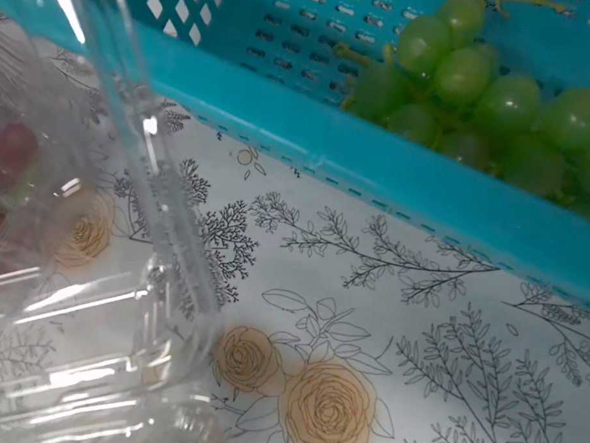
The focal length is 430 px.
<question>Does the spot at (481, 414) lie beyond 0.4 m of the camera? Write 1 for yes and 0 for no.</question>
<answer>0</answer>
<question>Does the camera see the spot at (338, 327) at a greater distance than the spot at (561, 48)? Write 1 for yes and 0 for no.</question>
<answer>0</answer>
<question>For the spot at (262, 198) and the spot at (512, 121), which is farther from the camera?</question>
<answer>The spot at (262, 198) is more distant.</answer>
